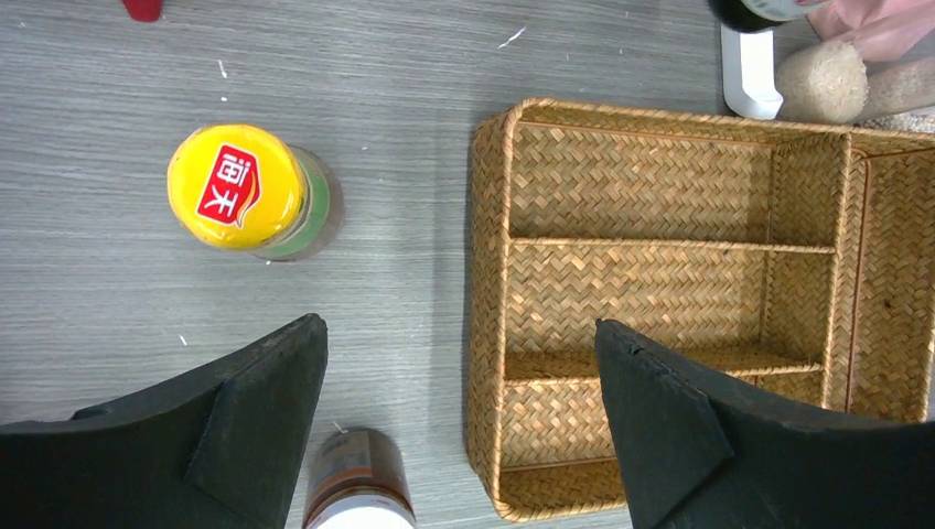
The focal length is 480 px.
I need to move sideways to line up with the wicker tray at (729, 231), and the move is 21.2 centimetres right.
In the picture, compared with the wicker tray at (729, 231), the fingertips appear lower.
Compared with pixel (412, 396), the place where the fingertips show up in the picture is higher.
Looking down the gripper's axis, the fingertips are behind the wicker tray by 18.3 centimetres.
